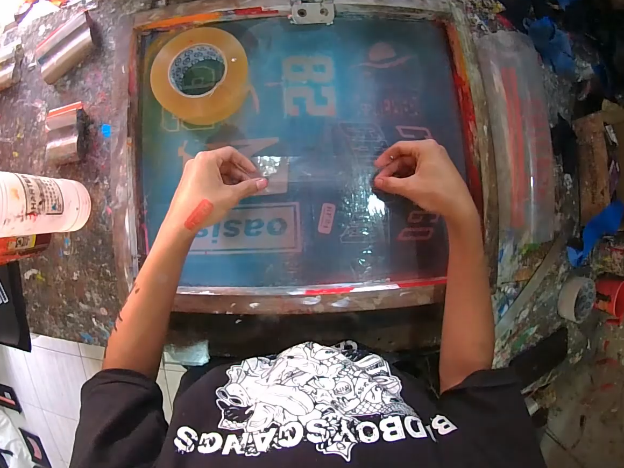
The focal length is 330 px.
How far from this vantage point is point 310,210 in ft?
1.50

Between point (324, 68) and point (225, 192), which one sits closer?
point (225, 192)

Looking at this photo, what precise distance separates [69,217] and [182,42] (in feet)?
0.98

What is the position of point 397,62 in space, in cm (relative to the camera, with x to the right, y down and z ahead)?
(13.9, -25.4, 44.4)

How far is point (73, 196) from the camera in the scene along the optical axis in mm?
381

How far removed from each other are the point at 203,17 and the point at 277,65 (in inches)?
5.26

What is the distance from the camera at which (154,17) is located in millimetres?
374

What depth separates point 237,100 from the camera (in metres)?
0.40

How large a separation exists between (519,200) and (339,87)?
350 millimetres

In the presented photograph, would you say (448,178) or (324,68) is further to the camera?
(324,68)

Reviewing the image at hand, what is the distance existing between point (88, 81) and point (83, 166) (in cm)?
14.7

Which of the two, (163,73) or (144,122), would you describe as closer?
(163,73)

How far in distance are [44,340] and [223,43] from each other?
1.44 metres

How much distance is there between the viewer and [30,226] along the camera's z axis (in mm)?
298

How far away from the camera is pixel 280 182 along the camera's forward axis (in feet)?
1.47

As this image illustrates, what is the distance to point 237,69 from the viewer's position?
0.39 m

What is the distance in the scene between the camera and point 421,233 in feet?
1.54

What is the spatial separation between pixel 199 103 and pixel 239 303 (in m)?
0.27

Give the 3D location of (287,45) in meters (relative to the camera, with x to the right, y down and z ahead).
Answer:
(-0.027, -0.273, 0.427)

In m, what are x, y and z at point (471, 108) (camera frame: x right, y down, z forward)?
(0.245, -0.177, 0.428)

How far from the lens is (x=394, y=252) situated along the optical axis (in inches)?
18.40
